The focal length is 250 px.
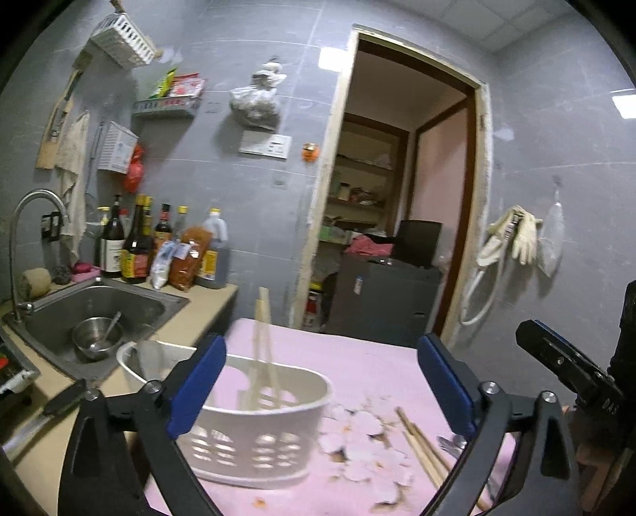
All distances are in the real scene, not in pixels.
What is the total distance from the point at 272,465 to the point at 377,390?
263mm

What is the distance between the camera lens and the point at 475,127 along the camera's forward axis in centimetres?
89.0

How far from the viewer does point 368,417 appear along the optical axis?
0.305m

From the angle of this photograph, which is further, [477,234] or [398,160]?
[398,160]

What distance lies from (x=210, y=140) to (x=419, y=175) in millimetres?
1674

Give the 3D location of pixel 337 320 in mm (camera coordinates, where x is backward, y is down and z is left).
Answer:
(-1637, 364, -125)

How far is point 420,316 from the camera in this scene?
1371 mm

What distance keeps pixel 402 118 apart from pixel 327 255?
1519 millimetres

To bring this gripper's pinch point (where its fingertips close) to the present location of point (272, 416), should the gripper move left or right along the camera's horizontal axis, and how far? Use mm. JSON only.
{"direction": "left", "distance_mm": 33}

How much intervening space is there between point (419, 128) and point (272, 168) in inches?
68.18

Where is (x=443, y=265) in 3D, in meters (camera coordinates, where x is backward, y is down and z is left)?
(-1.316, -0.011, -0.732)

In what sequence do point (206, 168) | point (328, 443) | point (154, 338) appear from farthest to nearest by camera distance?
point (206, 168) → point (154, 338) → point (328, 443)

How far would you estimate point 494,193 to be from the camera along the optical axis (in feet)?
2.891

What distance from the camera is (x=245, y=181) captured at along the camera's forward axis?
2.541ft

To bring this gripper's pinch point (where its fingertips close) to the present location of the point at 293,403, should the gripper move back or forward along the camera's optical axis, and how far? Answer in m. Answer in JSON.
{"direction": "forward", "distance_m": 0.077}

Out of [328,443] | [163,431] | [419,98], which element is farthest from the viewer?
[419,98]

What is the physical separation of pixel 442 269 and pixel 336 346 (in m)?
1.081

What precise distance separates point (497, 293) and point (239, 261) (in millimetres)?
1075

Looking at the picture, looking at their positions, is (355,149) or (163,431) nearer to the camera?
(163,431)

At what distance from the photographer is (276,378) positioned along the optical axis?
20.9 centimetres

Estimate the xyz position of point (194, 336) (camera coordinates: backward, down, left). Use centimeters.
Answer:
(-42.8, 13.7, 24.9)

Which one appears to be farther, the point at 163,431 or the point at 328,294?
the point at 328,294

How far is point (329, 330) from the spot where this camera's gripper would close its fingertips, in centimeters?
171.3

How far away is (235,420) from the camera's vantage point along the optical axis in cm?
14.2

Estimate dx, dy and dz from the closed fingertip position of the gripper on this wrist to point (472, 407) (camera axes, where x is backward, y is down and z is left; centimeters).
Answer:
(7.0, 1.3, -5.3)

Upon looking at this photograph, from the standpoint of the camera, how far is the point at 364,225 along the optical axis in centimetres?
213.8

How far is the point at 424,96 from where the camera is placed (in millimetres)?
1547
